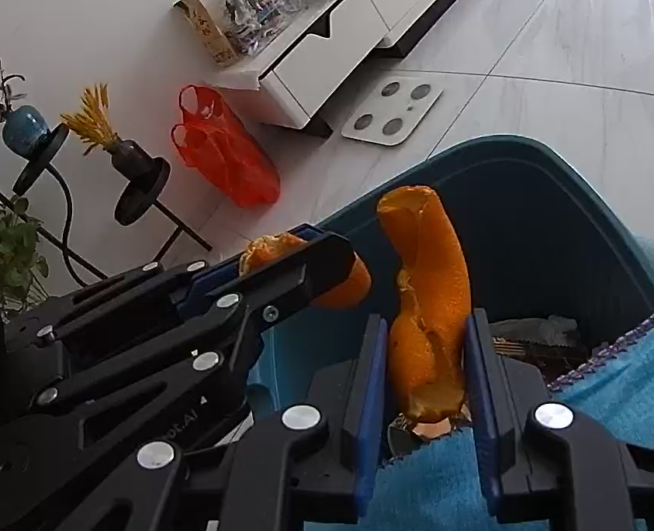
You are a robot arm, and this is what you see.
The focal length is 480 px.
- At what distance from the camera does pixel (37,196) appear in mm?
= 1325
- Tell me: pixel (134,315) or pixel (96,274), which is nearer the camera?
= pixel (134,315)
- Looking at this photo, what's the depth of pixel (629,81) in mm?
= 996
- Could you work out the distance between pixel (589,260) and pixel (629,81) in mm?
= 1129
- What's the distance to pixel (81,307) from the camera position in mm?
= 168
- How much distance separates the camera from pixel (131,206) in mm?
= 1396
- How far are pixel (134,315) and pixel (131,206) from each other in mm?
= 1359
- Give me the range from the camera to pixel (589,260). Use mm.
= 207
